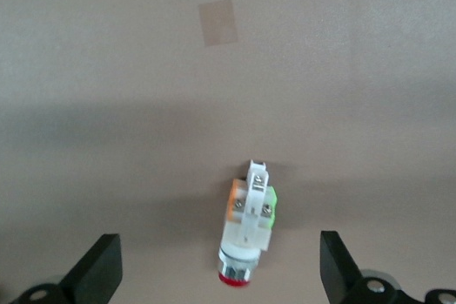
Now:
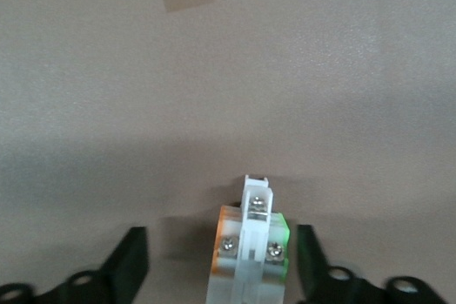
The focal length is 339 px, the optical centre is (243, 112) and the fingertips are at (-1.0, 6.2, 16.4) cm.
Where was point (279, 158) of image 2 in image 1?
[274, 148]
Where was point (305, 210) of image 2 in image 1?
[288, 185]
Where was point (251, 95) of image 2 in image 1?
[259, 105]
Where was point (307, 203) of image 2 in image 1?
[290, 181]
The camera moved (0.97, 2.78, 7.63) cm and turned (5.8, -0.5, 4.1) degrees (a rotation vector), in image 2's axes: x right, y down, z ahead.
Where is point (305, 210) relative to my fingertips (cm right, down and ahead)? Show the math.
In image 1: (288, 185)
Lens distortion: small
Corrected for the turn = (288, 185) rotated by (-5.8, 0.5, -4.1) degrees = (299, 218)
Shift in y = 218 − 210 = 8 px, too small to triangulate
Depth by eye ≈ 16.5 cm
Right of the camera = (x − centre x) × depth / focal length = (305 − 243) × 16.5 / 339 = 3.0 cm
Down from the camera = (y − centre y) × depth / focal length = (210 − 112) × 16.5 / 339 = 4.8 cm
From the fingertips = (right, down, depth) − fingertips = (3.0, 4.8, 16.5) − (-1.0, 6.2, 16.4) = (4.0, -1.4, 0.1) cm
Between the fingers? maybe
